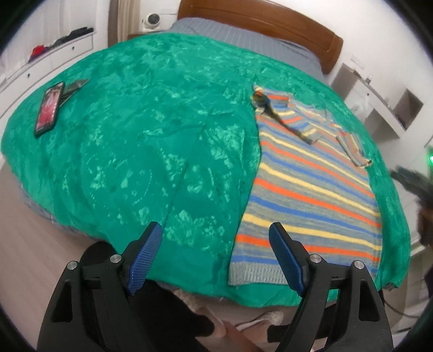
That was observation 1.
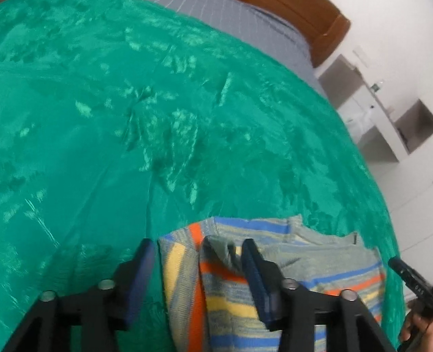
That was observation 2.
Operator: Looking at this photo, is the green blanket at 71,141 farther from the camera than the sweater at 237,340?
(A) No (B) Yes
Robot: B
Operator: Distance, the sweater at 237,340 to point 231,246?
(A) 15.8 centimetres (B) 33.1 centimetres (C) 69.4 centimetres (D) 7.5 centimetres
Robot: D
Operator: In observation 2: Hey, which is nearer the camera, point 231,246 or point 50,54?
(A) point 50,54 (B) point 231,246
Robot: B
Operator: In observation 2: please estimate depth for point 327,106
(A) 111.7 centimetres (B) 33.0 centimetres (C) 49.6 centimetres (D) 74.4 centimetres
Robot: D
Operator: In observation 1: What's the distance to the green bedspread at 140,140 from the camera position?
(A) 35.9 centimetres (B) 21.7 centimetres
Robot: B
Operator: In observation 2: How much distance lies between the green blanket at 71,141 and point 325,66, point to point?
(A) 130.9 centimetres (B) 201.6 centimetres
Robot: B
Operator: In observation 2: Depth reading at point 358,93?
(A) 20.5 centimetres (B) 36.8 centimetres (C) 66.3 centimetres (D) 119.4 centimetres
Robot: D
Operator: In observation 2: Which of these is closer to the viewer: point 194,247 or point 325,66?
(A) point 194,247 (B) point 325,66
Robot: A
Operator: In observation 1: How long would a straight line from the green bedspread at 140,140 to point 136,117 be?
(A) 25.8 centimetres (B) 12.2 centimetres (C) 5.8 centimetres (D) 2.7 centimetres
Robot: C
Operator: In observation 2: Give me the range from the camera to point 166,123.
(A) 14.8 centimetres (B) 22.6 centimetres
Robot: B
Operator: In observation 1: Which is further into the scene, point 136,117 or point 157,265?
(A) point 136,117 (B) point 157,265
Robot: A
